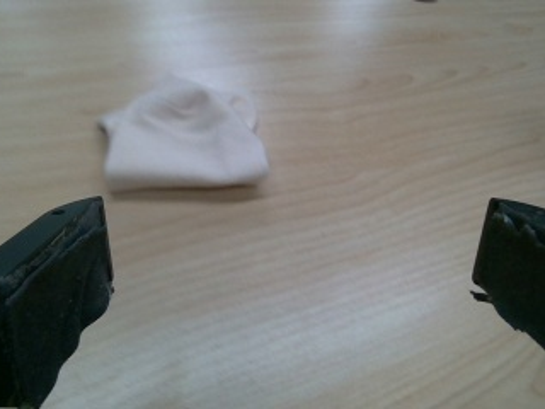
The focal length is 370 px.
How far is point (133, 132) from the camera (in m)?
0.202
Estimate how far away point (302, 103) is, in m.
0.265
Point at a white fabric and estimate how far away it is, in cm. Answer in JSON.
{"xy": [184, 144], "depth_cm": 20.4}
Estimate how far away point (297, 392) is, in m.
0.140
